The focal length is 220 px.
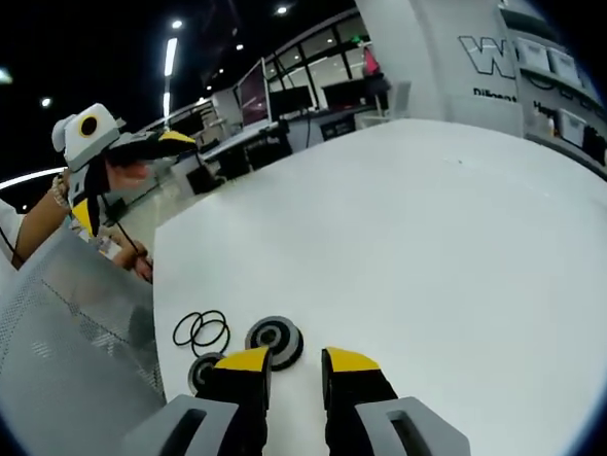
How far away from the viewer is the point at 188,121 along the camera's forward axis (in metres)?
3.110

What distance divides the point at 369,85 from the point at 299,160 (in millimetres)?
2073

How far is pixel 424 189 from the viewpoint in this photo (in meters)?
0.303

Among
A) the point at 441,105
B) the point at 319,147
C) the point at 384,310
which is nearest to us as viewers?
the point at 384,310

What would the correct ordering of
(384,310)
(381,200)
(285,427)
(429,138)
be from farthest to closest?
1. (429,138)
2. (381,200)
3. (384,310)
4. (285,427)

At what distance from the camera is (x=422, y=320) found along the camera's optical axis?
0.463 ft

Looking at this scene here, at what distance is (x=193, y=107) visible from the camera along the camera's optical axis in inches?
172.65

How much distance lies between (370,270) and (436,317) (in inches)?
3.18

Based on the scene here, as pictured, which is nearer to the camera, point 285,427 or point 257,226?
point 285,427

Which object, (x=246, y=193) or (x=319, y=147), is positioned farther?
(x=319, y=147)

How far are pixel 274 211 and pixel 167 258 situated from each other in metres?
0.210

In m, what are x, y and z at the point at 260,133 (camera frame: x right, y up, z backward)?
(-0.133, 0.302, -0.637)

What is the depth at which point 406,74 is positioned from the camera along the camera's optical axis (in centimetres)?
153.5

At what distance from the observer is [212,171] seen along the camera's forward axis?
12.733 ft

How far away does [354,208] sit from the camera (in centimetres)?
30.7

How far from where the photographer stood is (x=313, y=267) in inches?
8.92

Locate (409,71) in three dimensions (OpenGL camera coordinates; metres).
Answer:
(1.016, 1.501, -1.491)

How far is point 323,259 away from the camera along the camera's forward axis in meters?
0.232

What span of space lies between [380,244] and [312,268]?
0.260 ft

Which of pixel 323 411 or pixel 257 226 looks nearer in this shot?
pixel 323 411

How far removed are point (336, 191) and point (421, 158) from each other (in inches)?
9.38

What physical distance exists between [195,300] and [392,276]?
21.7cm

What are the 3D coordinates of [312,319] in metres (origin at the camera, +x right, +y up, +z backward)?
(0.008, -0.077, -0.172)
